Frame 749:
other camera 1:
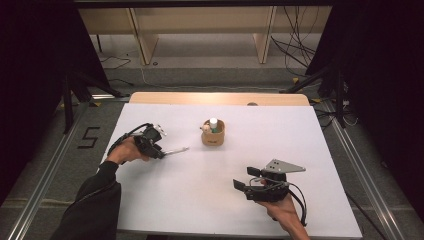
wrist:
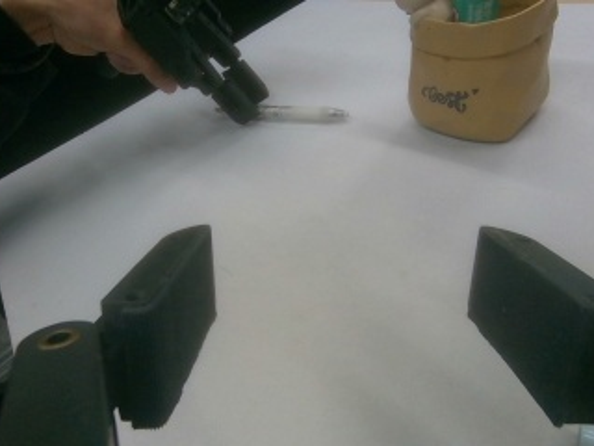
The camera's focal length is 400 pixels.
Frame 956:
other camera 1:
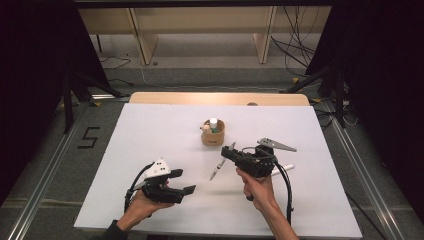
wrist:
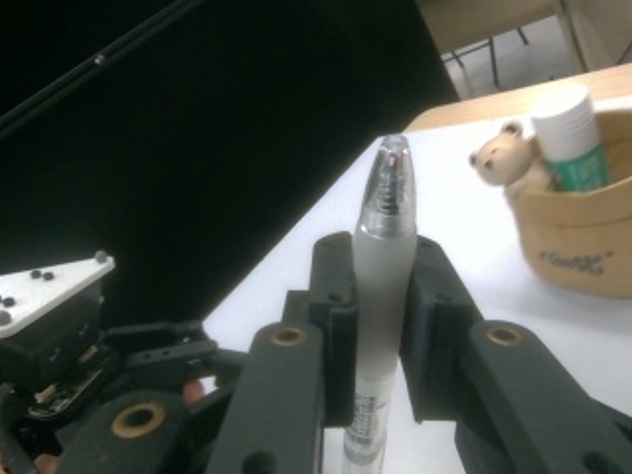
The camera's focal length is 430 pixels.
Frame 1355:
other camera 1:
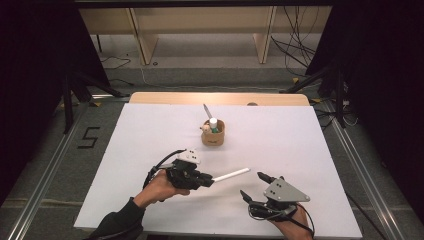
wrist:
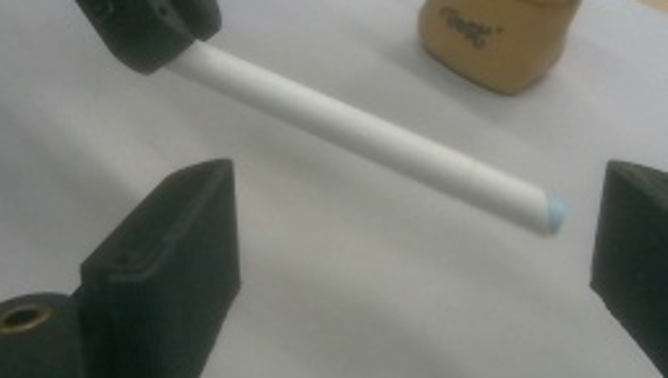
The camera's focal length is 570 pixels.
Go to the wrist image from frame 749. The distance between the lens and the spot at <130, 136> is 42 centimetres.
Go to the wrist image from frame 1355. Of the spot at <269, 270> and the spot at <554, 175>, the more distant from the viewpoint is the spot at <554, 175>.
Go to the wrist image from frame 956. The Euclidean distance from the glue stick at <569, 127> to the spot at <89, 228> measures 114 centimetres.
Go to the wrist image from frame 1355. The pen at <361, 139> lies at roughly 16 centimetres from the camera.
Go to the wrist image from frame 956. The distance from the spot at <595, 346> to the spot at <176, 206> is 113 centimetres.
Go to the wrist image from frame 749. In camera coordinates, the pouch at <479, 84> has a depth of 23 centimetres.
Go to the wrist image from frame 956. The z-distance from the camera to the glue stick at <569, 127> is 19 centimetres.
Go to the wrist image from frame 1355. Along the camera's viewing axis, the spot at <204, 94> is 29 centimetres out.
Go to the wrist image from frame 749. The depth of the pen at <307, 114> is 34 centimetres.
